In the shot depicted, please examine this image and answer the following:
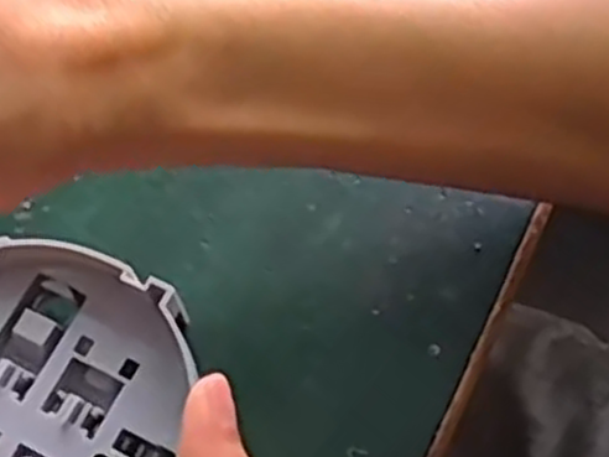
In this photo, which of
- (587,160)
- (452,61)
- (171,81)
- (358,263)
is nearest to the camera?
(171,81)

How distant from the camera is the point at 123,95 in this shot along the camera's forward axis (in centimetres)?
18.3

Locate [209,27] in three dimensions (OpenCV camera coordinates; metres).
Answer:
(-0.019, -0.039, 0.190)

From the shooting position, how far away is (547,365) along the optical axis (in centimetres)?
53.7

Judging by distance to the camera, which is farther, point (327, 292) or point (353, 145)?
point (327, 292)

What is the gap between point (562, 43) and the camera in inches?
8.87

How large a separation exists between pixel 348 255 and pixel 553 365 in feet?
0.88

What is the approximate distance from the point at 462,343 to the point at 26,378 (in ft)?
0.43

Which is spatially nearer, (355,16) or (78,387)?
(355,16)

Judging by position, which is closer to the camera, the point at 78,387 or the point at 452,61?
the point at 452,61

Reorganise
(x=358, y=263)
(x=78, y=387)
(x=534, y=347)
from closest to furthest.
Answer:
(x=78, y=387)
(x=358, y=263)
(x=534, y=347)

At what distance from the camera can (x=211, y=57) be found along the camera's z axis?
192 millimetres

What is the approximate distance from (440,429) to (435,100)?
10.9 cm

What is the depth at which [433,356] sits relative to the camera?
0.29 m

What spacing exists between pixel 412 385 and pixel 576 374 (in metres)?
0.27

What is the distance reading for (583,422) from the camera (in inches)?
19.82

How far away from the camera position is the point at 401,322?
29.9cm

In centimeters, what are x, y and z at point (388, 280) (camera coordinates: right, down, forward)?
(2.6, 1.6, 30.5)

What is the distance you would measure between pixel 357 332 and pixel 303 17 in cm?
12.5

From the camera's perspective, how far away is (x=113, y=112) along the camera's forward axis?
18.4 centimetres

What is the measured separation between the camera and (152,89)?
188mm

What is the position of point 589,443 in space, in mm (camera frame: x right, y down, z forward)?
(147, 111, 499)

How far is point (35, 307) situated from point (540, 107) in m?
0.16
